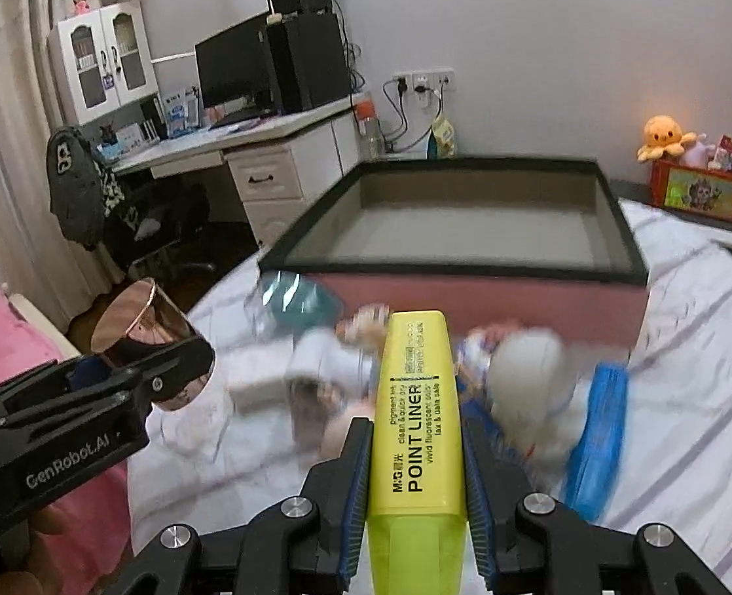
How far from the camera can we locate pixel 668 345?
8.70 inches

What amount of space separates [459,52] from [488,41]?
0.382 feet

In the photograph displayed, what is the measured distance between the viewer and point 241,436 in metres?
0.238

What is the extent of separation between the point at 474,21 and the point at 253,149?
888 millimetres

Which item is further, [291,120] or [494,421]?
[291,120]

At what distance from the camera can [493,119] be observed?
1343mm

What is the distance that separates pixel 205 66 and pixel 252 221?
0.910 m

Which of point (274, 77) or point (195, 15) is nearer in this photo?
point (274, 77)

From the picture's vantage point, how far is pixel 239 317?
0.350 m

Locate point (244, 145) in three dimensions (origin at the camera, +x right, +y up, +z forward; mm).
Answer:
(-427, 526, 1287)

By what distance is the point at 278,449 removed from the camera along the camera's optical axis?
0.225 meters

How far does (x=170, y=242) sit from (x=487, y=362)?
76.13 inches

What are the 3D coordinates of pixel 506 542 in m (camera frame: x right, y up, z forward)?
(0.025, -0.046, 0.063)

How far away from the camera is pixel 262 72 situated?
1.499m

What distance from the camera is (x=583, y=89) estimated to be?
1110 mm

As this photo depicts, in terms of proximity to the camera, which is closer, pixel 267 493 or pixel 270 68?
pixel 267 493

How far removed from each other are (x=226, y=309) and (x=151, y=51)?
2.519 meters

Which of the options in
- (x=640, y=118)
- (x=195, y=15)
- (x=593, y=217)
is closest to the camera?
(x=593, y=217)

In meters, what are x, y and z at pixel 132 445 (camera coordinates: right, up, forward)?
(-0.077, -0.045, 0.109)

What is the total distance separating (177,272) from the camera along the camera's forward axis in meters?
2.098

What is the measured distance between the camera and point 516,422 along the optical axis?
17.0 centimetres

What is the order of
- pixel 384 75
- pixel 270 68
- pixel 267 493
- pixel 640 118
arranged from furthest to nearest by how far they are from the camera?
pixel 384 75, pixel 270 68, pixel 640 118, pixel 267 493

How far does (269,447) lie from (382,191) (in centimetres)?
34.3
